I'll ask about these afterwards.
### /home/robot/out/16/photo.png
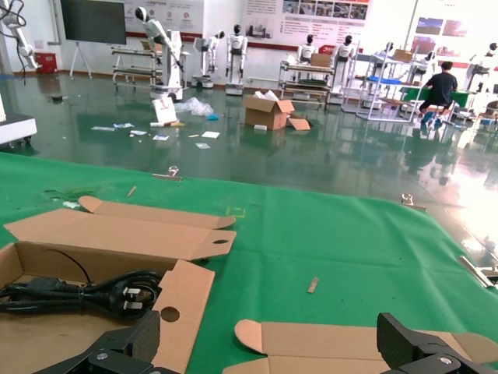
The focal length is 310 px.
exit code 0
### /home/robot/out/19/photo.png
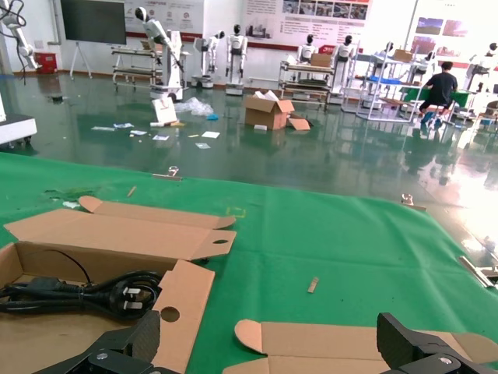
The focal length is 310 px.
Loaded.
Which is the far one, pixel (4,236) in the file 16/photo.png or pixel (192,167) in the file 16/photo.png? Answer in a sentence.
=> Looking at pixel (4,236) in the file 16/photo.png and pixel (192,167) in the file 16/photo.png, the one further back is pixel (192,167) in the file 16/photo.png.
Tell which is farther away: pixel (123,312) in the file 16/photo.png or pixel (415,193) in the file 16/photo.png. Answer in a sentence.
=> Of pixel (123,312) in the file 16/photo.png and pixel (415,193) in the file 16/photo.png, the one sitting further away is pixel (415,193) in the file 16/photo.png.
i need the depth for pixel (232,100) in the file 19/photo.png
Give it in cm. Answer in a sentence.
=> Looking through the camera, pixel (232,100) in the file 19/photo.png is about 568.1 cm away.
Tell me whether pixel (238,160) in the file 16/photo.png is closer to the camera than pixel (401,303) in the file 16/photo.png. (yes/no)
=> No
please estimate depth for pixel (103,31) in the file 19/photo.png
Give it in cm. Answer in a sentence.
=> Pixel (103,31) in the file 19/photo.png sits 550.8 cm from the camera.
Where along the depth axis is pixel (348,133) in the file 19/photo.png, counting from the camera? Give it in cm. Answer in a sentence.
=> The range from the camera to pixel (348,133) in the file 19/photo.png is 458.6 cm.
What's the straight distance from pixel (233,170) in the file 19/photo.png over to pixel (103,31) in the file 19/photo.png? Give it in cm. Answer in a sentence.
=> From pixel (233,170) in the file 19/photo.png to pixel (103,31) in the file 19/photo.png it is 445.8 cm.
